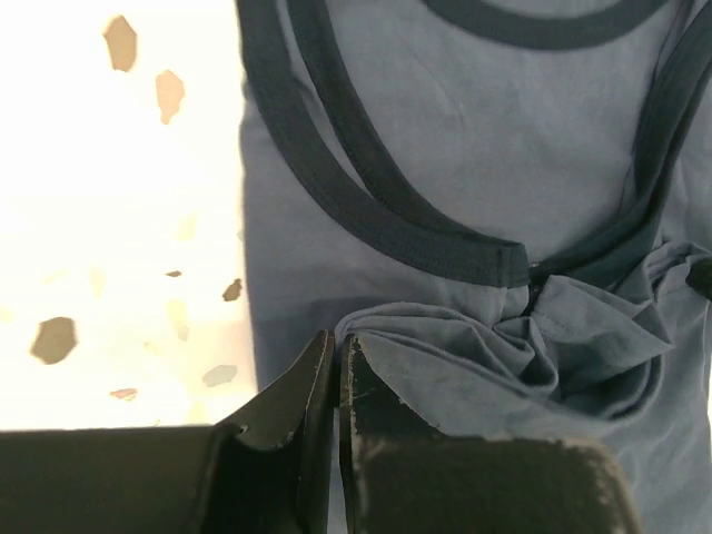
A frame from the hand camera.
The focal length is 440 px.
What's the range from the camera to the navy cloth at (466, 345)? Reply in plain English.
The estimated depth of the navy cloth at (466, 345) from the camera is 0.192m.
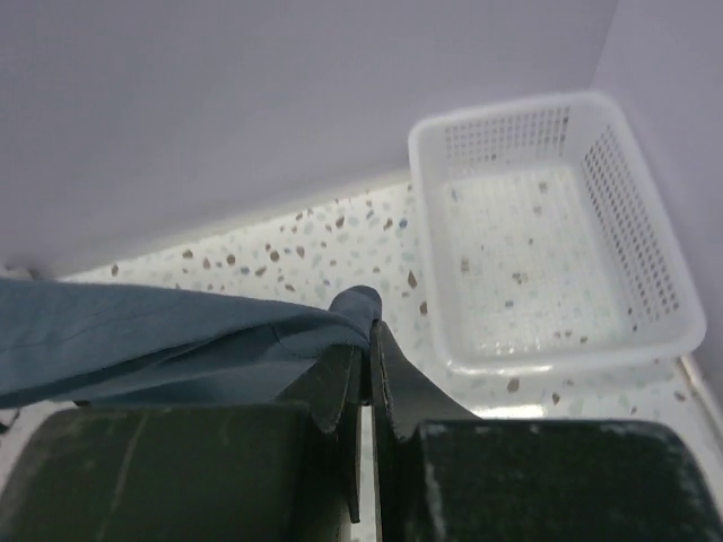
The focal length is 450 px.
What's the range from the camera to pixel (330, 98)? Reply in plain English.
The estimated depth of pixel (330, 98) from the camera is 0.563m.
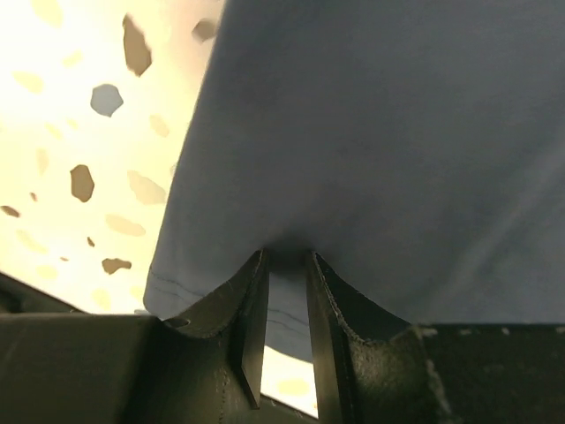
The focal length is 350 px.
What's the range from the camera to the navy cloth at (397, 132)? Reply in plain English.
The estimated depth of the navy cloth at (397, 132) from the camera is 0.120m.
